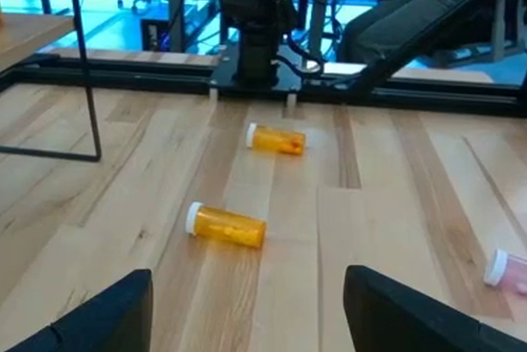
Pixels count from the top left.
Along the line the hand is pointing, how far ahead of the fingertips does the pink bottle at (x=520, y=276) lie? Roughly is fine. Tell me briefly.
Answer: About 191mm.
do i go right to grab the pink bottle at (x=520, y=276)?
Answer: yes
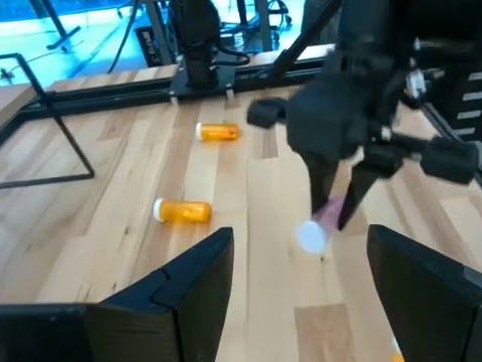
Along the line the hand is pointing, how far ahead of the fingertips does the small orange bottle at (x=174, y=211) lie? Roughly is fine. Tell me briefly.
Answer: About 251mm.
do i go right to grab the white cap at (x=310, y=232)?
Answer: yes
